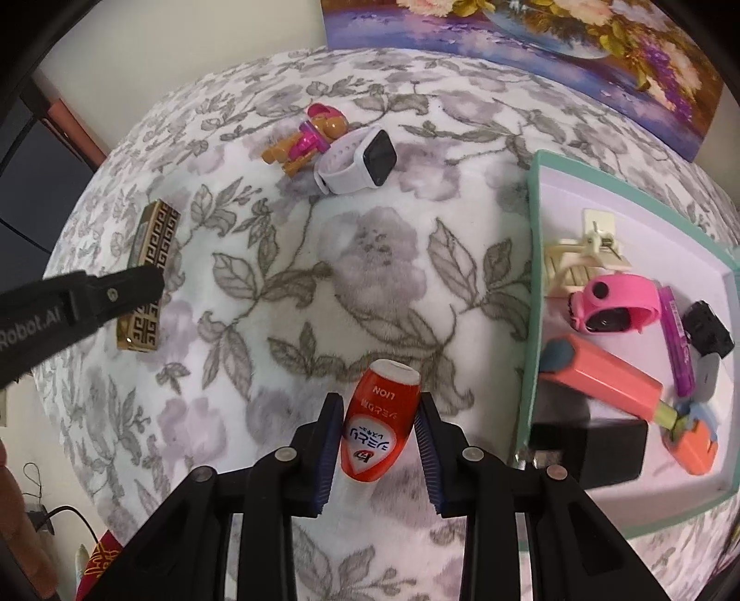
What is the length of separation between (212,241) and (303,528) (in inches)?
8.19

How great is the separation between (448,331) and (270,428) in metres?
0.112

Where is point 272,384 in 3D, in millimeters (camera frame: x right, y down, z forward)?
(-59, 33, 152)

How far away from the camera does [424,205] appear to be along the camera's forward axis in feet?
0.561

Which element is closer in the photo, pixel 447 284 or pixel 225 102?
pixel 447 284

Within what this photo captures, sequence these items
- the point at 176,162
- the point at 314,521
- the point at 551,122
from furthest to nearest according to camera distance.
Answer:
the point at 176,162 > the point at 551,122 > the point at 314,521

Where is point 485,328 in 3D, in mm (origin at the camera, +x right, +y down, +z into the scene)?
(60, 1, 146)

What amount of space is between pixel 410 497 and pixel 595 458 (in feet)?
0.303

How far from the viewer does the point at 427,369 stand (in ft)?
0.475

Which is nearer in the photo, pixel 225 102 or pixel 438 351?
pixel 438 351

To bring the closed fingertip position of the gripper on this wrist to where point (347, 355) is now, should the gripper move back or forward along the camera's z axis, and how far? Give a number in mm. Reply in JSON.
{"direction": "forward", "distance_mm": 23}

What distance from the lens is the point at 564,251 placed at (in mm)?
118

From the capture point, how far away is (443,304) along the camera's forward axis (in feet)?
0.500

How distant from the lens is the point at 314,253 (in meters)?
0.171

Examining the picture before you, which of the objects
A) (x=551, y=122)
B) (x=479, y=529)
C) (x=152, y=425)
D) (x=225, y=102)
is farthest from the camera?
(x=225, y=102)

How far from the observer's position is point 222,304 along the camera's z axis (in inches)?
6.72

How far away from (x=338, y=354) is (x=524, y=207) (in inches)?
6.12

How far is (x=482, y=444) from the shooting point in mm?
130

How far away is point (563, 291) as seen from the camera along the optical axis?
5.26 inches

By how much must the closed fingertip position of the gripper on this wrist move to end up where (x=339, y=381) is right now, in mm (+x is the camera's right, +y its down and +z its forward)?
(-20, -7, 19)

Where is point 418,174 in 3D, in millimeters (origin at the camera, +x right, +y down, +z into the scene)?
(31, -107, 179)

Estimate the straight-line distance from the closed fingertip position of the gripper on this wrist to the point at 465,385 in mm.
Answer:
47

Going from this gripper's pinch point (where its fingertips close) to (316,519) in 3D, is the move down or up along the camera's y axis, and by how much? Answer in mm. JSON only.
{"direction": "down", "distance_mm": 71}

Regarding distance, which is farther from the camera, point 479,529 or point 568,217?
point 568,217

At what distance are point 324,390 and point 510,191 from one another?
178 mm

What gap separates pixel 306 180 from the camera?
7.50 inches

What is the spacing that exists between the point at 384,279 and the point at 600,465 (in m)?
0.143
